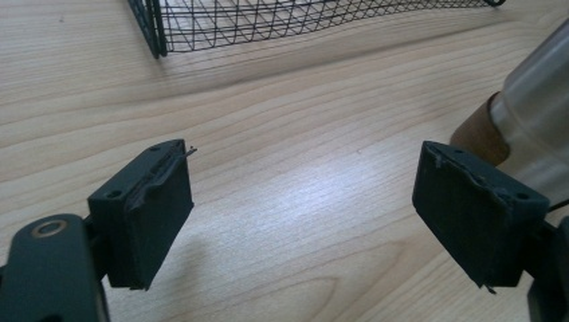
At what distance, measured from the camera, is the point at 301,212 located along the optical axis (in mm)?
152

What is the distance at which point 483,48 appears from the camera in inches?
10.97

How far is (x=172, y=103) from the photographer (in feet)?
0.58

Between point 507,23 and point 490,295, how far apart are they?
1.033 ft

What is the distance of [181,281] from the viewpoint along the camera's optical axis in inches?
4.93

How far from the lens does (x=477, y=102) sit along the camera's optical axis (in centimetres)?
22.8

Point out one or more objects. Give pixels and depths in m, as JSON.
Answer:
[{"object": "cup", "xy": [537, 128], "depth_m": 0.134}]

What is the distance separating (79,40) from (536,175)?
0.28 m

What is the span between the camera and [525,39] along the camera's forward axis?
1.001 feet

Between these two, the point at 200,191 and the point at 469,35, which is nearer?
the point at 200,191

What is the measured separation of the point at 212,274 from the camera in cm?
12.9

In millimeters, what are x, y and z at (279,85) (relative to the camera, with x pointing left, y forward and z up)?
(3, 202, 53)

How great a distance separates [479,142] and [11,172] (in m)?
0.24

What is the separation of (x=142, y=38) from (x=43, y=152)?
0.10 m

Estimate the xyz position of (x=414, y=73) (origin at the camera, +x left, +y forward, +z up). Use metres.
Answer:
(-0.105, 0.235, 0.072)

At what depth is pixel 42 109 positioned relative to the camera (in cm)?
16.0

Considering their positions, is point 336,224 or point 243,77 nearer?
point 336,224

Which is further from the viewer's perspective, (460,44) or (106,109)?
(460,44)
